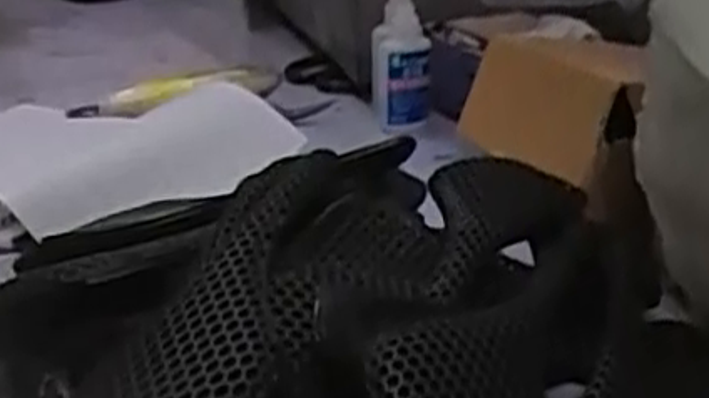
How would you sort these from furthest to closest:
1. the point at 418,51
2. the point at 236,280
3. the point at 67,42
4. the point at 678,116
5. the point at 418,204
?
the point at 67,42, the point at 418,51, the point at 418,204, the point at 678,116, the point at 236,280

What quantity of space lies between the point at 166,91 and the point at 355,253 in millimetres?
396

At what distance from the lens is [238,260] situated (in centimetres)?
44.6

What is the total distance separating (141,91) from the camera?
0.842 metres

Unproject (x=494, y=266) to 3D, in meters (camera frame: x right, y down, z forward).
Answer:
(0.067, 0.032, 0.513)

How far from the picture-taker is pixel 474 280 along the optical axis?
46.6cm

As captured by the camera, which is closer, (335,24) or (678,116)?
(678,116)

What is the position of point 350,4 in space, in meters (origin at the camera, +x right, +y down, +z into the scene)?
(-0.004, -0.172, 0.960)

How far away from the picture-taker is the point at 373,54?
2.738 feet

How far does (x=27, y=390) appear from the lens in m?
0.447

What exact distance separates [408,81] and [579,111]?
150 mm

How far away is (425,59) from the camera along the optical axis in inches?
32.17

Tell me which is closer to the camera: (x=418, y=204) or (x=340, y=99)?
(x=418, y=204)

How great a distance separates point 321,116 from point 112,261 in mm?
429

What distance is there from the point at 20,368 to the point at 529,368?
209 mm

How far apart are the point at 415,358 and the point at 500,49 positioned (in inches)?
14.64

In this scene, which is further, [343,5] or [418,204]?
[343,5]

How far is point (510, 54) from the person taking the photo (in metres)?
0.706

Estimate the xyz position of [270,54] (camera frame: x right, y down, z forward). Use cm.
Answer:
(-8.5, -14.5, 108.7)

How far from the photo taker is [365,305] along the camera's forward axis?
1.383 feet

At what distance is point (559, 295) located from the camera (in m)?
0.462

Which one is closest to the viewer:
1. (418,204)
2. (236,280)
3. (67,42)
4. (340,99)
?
(236,280)

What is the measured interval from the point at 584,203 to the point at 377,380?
221mm
